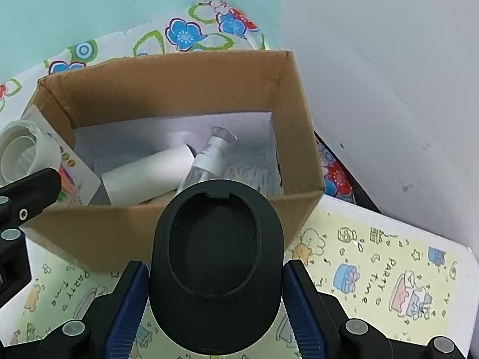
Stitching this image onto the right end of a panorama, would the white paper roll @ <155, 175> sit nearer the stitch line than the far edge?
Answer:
Yes.
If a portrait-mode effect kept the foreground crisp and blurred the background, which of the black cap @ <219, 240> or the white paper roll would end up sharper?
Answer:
The black cap.
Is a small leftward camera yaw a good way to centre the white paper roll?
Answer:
Yes.
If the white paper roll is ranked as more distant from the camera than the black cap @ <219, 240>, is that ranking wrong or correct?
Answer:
Correct.
